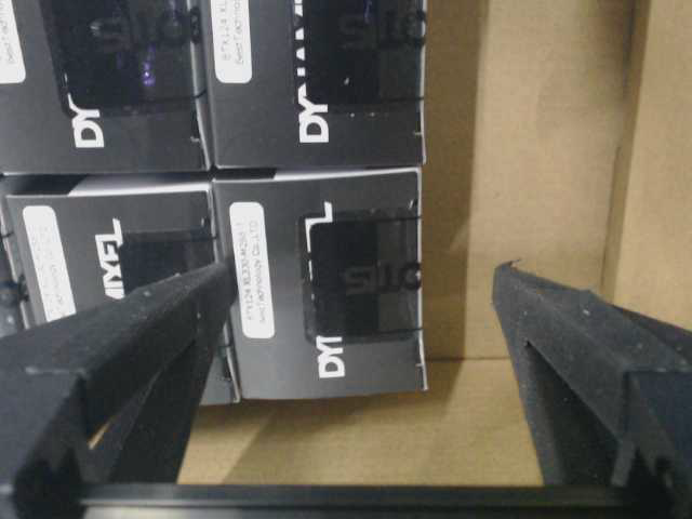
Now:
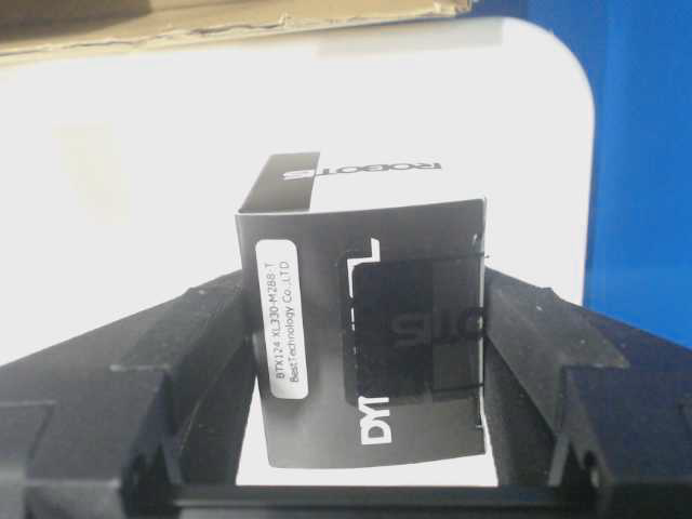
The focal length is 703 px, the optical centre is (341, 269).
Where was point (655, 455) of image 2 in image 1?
on the gripper
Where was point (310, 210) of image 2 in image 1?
moved
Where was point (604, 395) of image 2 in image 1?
on the gripper
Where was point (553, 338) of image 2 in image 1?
on the gripper
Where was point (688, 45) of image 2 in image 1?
out of view
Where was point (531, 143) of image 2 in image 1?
out of view
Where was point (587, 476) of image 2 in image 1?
on the gripper
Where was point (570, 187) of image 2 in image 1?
out of view
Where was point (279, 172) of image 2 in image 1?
out of view
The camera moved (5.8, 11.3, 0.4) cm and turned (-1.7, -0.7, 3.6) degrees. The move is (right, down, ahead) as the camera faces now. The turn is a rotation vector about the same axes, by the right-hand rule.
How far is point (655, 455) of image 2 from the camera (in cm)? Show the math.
In image 1: it moves with the camera, so can't triangulate
Depth: about 7.7 cm
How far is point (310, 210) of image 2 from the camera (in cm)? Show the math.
In image 1: it moved, so can't triangulate
Depth: about 12.8 cm
